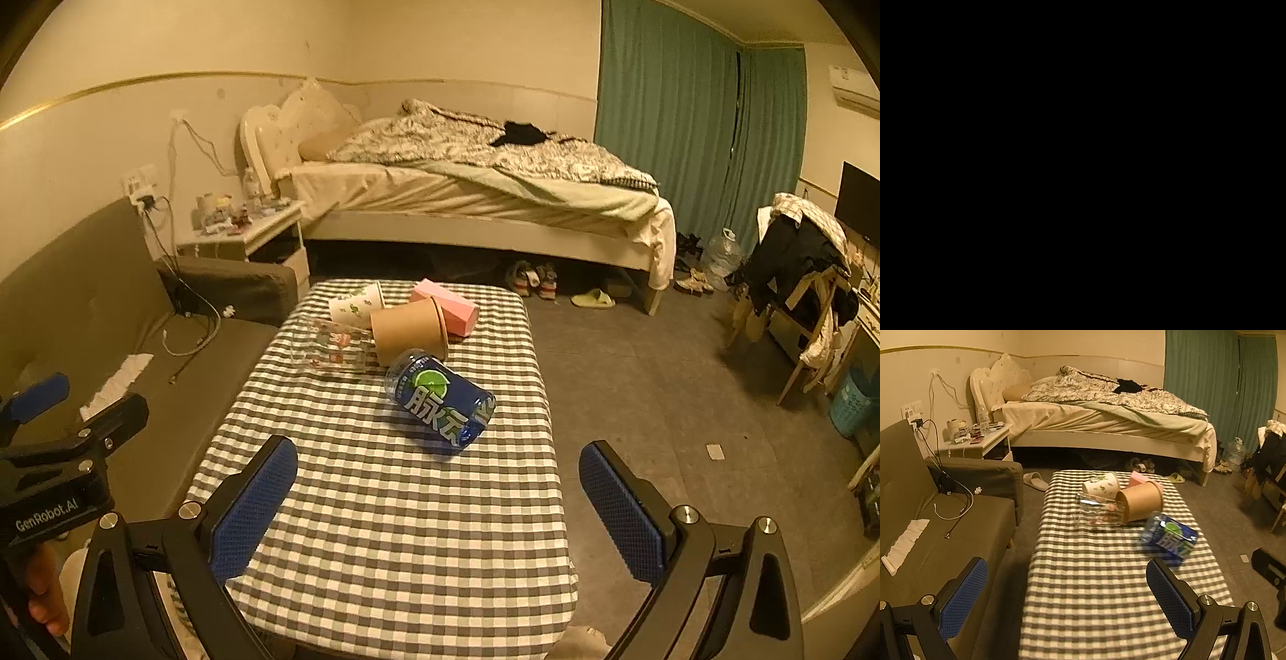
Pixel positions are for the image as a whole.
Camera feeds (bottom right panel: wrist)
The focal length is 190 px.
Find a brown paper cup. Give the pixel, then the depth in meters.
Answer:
(1139,501), 0.406 meters

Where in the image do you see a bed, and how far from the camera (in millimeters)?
[1105,421], 1414 millimeters

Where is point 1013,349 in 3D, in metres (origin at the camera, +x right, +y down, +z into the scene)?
(-0.843, -1.909, 1.846)

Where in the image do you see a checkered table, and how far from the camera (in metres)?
(1105, 597), 0.285 metres

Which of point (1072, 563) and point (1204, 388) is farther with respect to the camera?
point (1204, 388)

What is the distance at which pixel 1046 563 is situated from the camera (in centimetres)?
33.3

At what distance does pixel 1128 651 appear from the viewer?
207 mm

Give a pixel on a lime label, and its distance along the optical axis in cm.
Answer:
(1169,535), 33.5 cm

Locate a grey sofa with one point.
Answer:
(886, 515)

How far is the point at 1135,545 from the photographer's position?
0.385 metres

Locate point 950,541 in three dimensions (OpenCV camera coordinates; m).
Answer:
(-0.499, 0.173, 0.587)

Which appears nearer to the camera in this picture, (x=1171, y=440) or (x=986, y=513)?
(x=986, y=513)

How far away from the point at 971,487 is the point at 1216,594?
1.024 metres

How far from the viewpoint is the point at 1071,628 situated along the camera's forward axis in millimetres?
237

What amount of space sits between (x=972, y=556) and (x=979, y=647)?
1.328 feet

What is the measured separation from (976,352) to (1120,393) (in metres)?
1.435

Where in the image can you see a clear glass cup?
(1099, 509)

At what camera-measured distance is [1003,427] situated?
124.4 cm

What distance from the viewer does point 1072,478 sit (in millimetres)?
586

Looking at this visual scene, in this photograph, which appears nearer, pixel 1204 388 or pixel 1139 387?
pixel 1139 387

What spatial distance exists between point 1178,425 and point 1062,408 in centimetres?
92.0

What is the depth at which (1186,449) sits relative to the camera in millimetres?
1475

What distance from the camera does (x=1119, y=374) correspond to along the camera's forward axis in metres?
2.438
